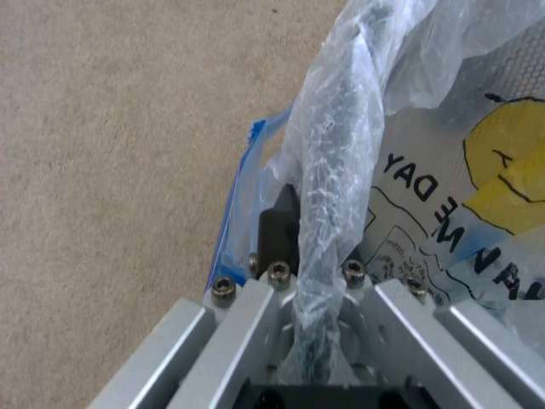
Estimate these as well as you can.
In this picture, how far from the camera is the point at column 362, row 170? 0.097 meters
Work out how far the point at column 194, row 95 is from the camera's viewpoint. 0.450 meters
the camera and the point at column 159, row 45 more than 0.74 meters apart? no
